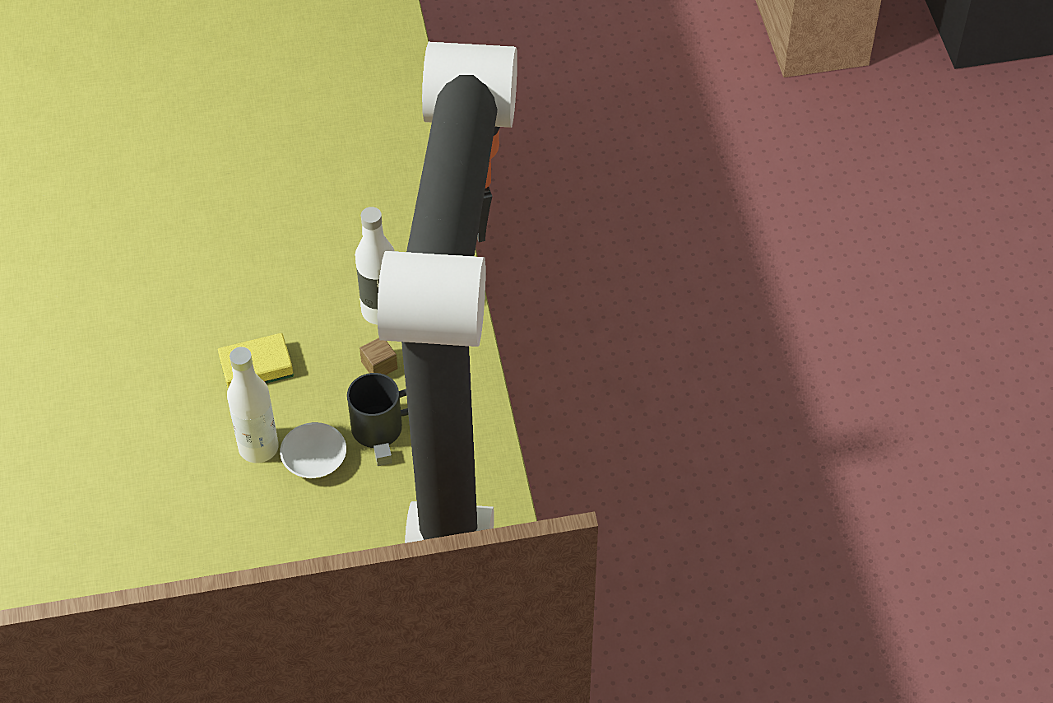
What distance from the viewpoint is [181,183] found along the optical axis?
334.7cm

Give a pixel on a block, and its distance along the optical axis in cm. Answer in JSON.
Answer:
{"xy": [382, 454], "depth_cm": 301.2}

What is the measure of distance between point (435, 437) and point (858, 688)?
1338 millimetres

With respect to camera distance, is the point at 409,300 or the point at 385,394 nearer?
the point at 409,300

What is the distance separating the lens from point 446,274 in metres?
2.279

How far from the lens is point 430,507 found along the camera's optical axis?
263.7cm

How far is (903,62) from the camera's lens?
4.401 meters

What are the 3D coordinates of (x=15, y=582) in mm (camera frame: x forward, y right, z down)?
(2915, -727, 328)

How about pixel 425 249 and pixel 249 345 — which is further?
pixel 249 345

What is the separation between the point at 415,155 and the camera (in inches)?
133.08

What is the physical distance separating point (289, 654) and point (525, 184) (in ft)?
6.141

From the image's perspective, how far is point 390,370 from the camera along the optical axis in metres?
3.120

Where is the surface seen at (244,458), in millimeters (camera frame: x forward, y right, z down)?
(3033, -417, 159)

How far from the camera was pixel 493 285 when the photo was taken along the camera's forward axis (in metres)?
4.053

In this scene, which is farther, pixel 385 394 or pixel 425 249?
pixel 385 394

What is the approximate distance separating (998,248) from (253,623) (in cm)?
217.3

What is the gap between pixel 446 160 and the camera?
8.013ft

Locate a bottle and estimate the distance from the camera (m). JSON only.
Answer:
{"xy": [251, 410], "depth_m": 2.920}

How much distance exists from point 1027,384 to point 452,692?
1.677 metres
